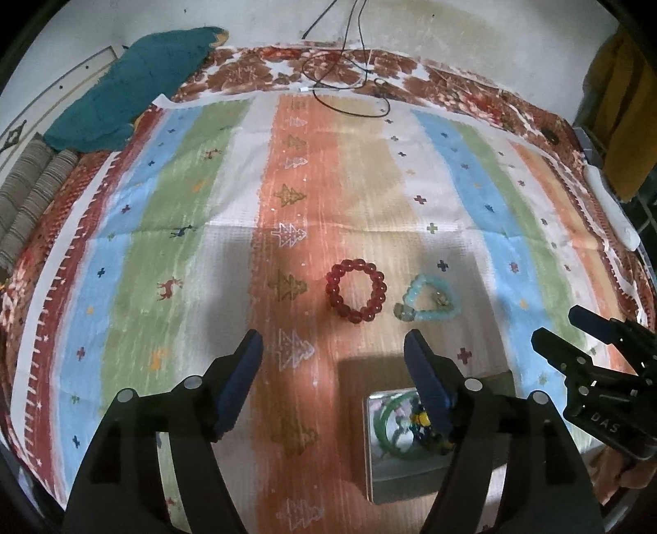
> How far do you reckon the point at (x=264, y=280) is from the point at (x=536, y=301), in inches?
About 15.2 in.
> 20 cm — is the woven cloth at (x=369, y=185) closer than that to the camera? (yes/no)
No.
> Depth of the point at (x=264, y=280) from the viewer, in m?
About 0.257 m.
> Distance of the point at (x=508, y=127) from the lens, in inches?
About 23.7 in.
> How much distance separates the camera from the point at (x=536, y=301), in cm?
About 29.0 cm.
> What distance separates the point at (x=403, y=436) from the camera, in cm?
About 19.5 cm.
